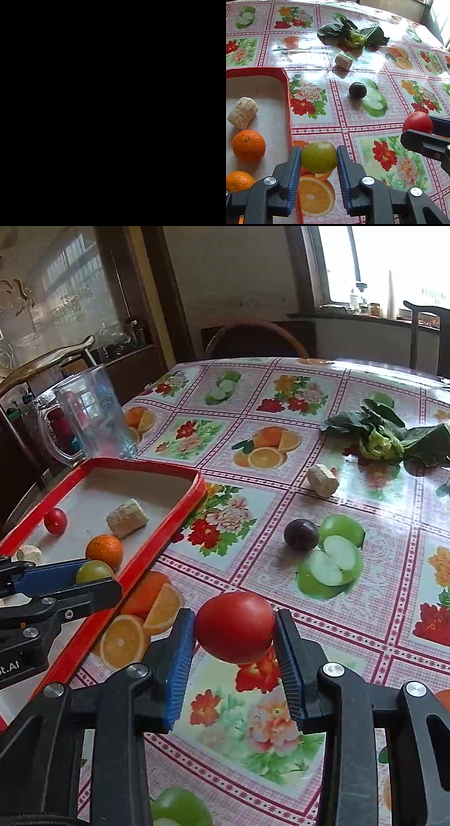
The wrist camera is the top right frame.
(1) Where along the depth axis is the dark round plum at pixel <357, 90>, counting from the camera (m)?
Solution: 0.232 m
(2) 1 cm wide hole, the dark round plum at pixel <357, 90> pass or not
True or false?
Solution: false
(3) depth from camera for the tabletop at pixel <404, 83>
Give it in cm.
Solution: 29.0 cm
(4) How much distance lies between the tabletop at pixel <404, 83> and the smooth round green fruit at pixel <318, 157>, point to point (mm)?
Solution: 267 mm
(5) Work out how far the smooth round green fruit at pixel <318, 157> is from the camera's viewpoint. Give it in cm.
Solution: 10.8 cm
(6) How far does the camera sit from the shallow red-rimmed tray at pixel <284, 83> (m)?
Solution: 0.218 m
